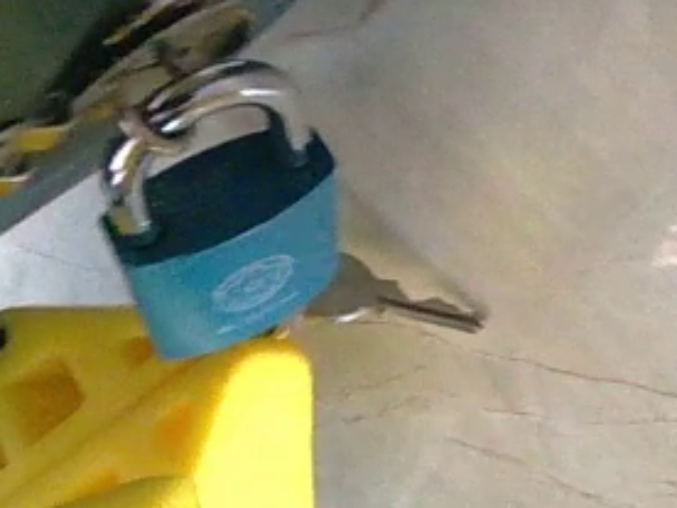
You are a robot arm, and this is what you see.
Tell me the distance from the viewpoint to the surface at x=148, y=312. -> 11.2 cm
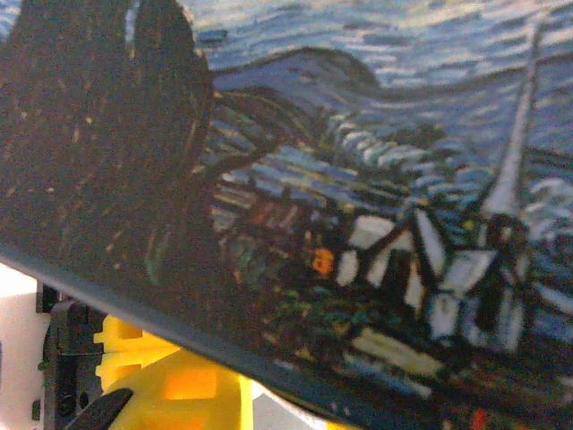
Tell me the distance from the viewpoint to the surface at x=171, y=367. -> 7.0 cm
